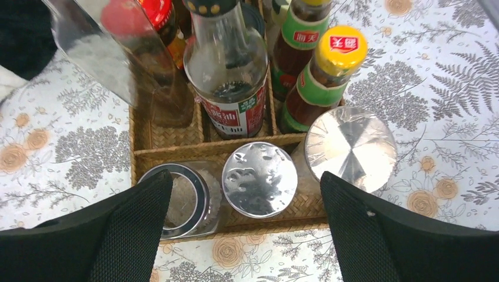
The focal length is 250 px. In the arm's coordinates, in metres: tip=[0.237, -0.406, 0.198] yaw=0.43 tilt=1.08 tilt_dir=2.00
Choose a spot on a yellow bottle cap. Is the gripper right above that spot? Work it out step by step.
Yellow bottle cap: pixel (342, 46)
Spot straight below the gripper: (247, 179)
Offset right in the image ~ 0.062 m
Offset up in the image ~ 0.083 m
Image right, in the arm's axes = (cos(yaw), sin(yaw)) = (cos(0.43), sin(0.43)) = (0.909, 0.417)
Image up, in the arm's axes = (-sin(yaw), cos(yaw)) = (-0.417, 0.909)
Move = offset right * image right + offset up * image up = 0.062 * (0.909, 0.417) + 0.083 * (-0.417, 0.909) = (0.022, 0.101) m
Goal = tip + move = (0.237, -0.406) + (0.022, 0.101) = (0.259, -0.305) m
Distance to move = sqrt(0.022**2 + 0.101**2) = 0.103 m
Lined up (within 0.02 m)? 0.103 >= 0.02, so no
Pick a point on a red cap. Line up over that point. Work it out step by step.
Red cap: pixel (123, 20)
Spot straight below the gripper: (247, 179)
Offset right in the image ~ -0.086 m
Offset up in the image ~ 0.108 m
Image right, in the arm's axes = (cos(yaw), sin(yaw)) = (cos(0.43), sin(0.43)) = (0.909, 0.417)
Image up, in the arm's axes = (-sin(yaw), cos(yaw)) = (-0.417, 0.909)
Move = offset right * image right + offset up * image up = -0.086 * (0.909, 0.417) + 0.108 * (-0.417, 0.909) = (-0.123, 0.062) m
Goal = tip + move = (0.237, -0.406) + (-0.123, 0.062) = (0.114, -0.344) m
Distance to move = sqrt((-0.123)**2 + 0.062**2) = 0.138 m
Lined up already (within 0.02 m)? 0.138 >= 0.02, so no
